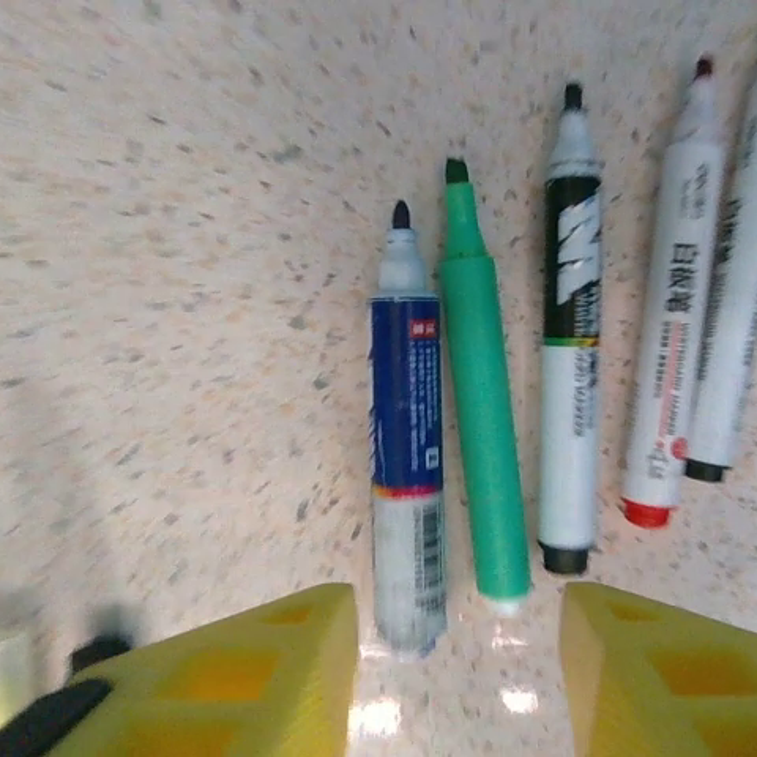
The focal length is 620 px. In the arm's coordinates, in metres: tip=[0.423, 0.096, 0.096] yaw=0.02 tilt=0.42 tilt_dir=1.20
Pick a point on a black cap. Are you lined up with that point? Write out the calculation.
Black cap: at (559, 560)
Going straight down, the gripper lands at: (414, 504)
Gap right in the picture ≈ 0.041 m
Gap up in the picture ≈ -0.020 m
Picture right, in the arm's axes = (cos(yaw), sin(yaw)) = (cos(0.02), sin(0.02)) = (1.000, 0.020)
Picture up, in the arm's axes = (-sin(yaw), cos(yaw)) = (-0.020, 1.000)
Move = gap right × picture right + gap up × picture up = 0.041 × (1.000, 0.020) + (-0.020) × (-0.020, 1.000) = (0.041, -0.019) m
New position = tip + move = (0.423, 0.096) + (0.041, -0.019) = (0.464, 0.077) m
Length of the move = √(0.041² + (-0.019)²) = 0.045 m
Lined up (within 0.02 m)? 0.045 ≥ 0.02, so no
